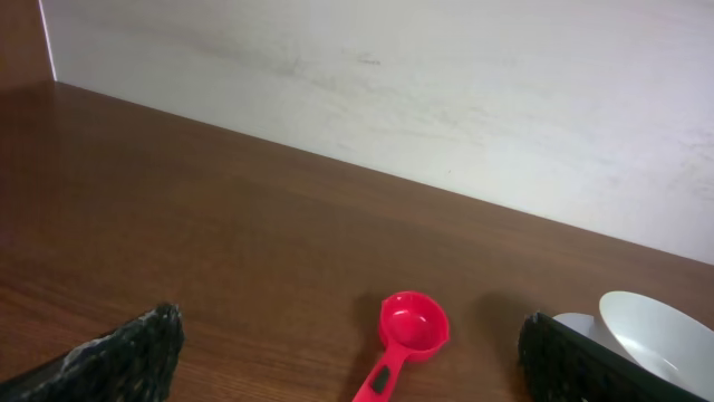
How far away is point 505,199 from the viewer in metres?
0.639

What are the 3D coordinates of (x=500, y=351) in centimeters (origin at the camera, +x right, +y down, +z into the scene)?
(13.2, 13.9, 33.4)

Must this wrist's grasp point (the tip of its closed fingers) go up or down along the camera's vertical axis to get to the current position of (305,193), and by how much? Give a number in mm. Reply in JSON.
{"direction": "up", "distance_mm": 44}

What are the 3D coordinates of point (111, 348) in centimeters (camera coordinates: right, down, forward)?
(-4.8, 2.9, 7.0)

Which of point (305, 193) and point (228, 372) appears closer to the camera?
point (228, 372)

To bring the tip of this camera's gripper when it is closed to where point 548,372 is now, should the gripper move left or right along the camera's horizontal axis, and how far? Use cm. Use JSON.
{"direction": "right", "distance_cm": 4.7}

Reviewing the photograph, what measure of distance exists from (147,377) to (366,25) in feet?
1.804

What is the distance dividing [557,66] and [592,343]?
56.8 cm

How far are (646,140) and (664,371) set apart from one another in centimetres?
40.2

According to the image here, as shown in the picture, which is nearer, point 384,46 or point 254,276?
point 254,276

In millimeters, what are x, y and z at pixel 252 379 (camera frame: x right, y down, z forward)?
(-73, 124, 251)

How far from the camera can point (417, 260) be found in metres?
0.426

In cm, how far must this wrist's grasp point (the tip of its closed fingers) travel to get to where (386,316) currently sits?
22.2

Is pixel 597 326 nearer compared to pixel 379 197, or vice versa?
pixel 597 326

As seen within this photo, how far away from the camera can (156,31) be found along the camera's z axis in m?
0.573

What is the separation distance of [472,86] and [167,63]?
0.495m

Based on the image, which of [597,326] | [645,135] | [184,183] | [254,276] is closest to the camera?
[597,326]

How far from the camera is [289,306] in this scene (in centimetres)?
31.6

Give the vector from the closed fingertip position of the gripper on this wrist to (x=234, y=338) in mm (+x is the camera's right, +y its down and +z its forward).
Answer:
(-93, 71, 180)

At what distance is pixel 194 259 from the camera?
334mm

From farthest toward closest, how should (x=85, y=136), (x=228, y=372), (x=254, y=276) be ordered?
(x=85, y=136) → (x=254, y=276) → (x=228, y=372)

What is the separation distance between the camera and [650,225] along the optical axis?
2.069 ft

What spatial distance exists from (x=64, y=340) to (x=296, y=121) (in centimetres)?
44.9

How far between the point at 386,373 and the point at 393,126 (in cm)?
42.7

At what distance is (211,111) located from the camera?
0.623 meters

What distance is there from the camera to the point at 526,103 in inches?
22.09

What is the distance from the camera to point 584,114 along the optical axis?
559 mm
